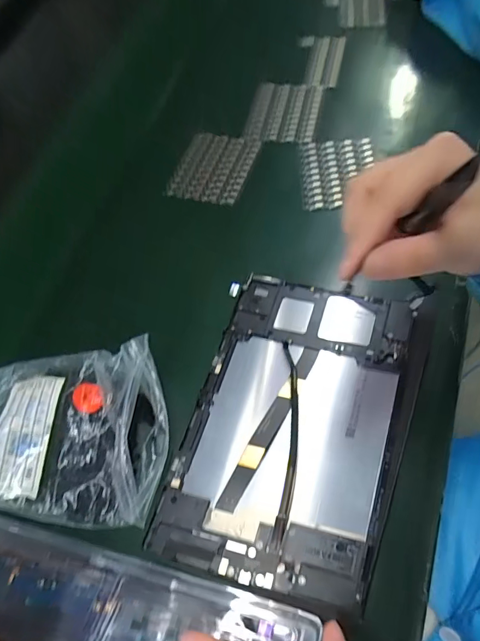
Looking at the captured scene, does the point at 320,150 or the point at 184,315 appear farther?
the point at 184,315

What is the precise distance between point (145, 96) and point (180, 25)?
0.21 meters

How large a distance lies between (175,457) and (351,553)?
13.9 cm

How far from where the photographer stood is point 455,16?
58.4 cm

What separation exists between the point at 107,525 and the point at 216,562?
0.09 metres

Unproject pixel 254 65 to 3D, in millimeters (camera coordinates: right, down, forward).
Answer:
(41, -420, 896)

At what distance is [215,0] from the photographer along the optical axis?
2.715ft

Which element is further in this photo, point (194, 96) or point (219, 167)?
point (194, 96)

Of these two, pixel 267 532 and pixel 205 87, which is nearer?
pixel 267 532

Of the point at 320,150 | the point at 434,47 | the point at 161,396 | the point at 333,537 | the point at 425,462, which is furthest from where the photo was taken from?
the point at 434,47

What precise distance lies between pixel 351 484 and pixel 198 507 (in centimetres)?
10.6

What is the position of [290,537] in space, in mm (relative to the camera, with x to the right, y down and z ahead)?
(32, 142, 228)

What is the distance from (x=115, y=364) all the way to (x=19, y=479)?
0.355 ft

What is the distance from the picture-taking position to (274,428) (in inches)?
10.97

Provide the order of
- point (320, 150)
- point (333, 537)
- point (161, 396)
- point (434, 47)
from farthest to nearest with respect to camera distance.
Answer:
point (434, 47) > point (320, 150) > point (161, 396) > point (333, 537)

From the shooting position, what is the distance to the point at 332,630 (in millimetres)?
167

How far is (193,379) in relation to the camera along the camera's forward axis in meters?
0.67

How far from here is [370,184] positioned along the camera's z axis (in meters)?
0.22

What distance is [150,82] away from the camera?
105.7 cm

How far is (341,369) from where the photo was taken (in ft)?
1.00

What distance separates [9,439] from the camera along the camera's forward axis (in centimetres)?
29.6

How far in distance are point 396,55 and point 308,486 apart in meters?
0.59

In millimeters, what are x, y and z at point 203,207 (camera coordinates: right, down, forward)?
(-32, -101, 481)
